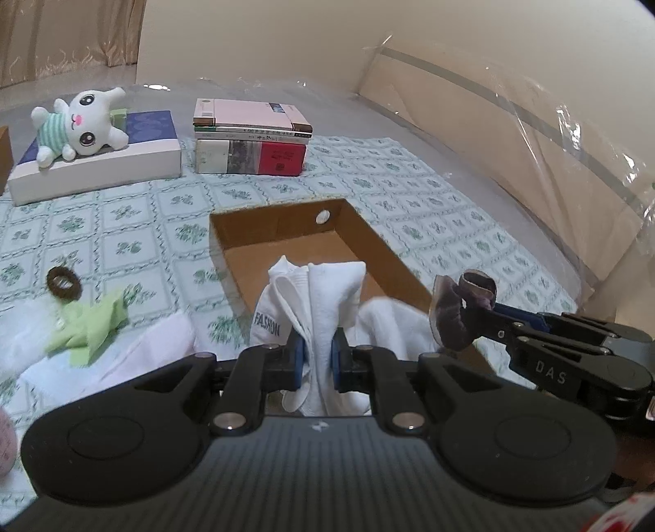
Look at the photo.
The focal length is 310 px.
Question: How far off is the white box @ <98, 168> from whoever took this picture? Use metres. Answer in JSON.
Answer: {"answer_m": 0.410}

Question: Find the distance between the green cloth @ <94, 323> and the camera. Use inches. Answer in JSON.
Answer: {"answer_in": 9.6}

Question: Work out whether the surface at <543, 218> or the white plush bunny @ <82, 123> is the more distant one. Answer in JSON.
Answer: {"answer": "surface at <543, 218>"}

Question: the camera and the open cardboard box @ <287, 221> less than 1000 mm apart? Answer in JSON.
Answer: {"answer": true}

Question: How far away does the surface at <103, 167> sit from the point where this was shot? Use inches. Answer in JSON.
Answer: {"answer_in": 16.3}

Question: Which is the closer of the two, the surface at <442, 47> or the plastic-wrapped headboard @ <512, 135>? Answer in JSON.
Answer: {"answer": "plastic-wrapped headboard @ <512, 135>"}

